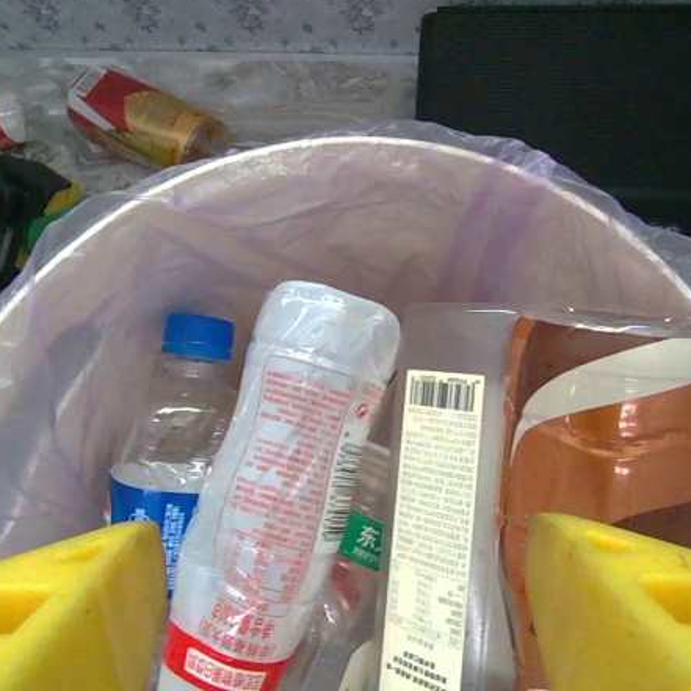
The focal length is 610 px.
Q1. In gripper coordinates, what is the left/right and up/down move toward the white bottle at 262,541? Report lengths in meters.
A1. The in-plane displacement from the gripper axis to the white bottle at 262,541 amounts to 0.027 m left and 0.086 m down.

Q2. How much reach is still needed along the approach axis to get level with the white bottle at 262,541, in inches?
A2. The fingertips would draw even with the white bottle at 262,541 after a forward move of 3.4 in.

